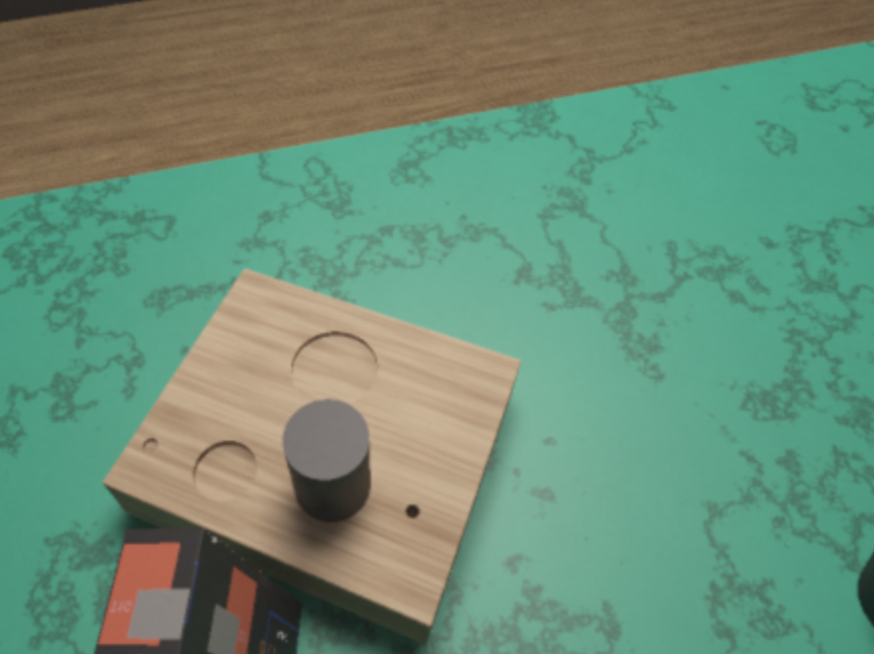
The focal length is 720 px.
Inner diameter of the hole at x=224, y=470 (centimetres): 2.7
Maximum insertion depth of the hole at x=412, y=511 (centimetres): 0.9
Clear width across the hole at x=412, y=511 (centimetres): 0.6
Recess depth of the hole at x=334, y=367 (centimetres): 0.4
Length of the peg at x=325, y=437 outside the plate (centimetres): 4.4
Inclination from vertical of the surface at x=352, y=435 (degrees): 90
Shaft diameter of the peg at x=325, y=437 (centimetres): 3.2
